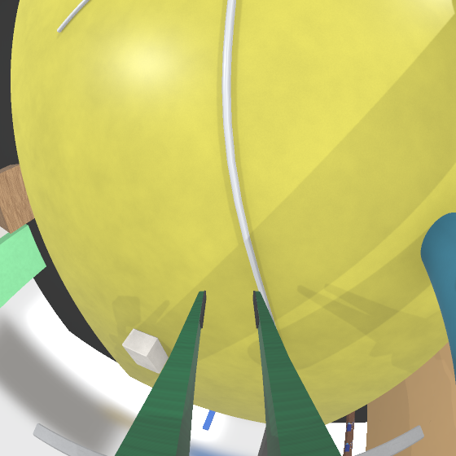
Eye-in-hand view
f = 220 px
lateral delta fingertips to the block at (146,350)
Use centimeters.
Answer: Maybe 13.1 centimeters to the left.
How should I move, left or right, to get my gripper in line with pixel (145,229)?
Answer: Left for pixel (145,229).
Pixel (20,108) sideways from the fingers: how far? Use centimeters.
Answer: From here, 29.9 centimeters to the left.
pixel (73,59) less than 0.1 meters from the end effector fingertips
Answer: no
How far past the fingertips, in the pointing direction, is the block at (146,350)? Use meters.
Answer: 0.089 meters ahead.
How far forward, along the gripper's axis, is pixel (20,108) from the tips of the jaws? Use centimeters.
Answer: Still 13.1 centimeters.
